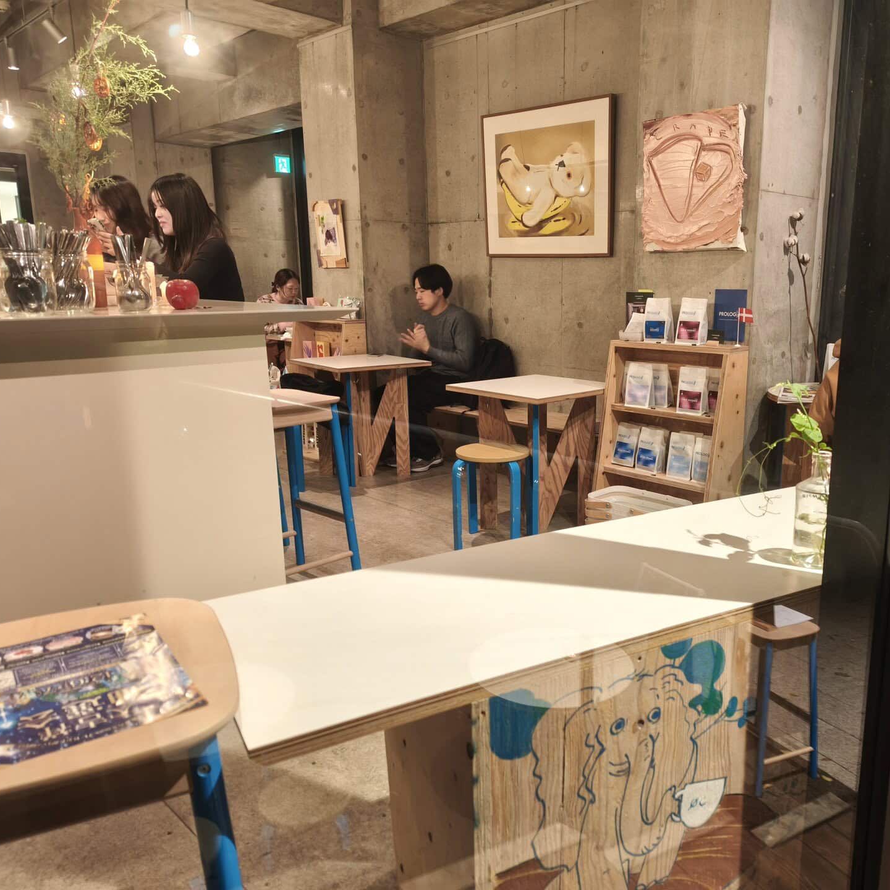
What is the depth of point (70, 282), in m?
1.837
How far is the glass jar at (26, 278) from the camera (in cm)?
179.0
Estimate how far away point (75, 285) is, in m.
1.837
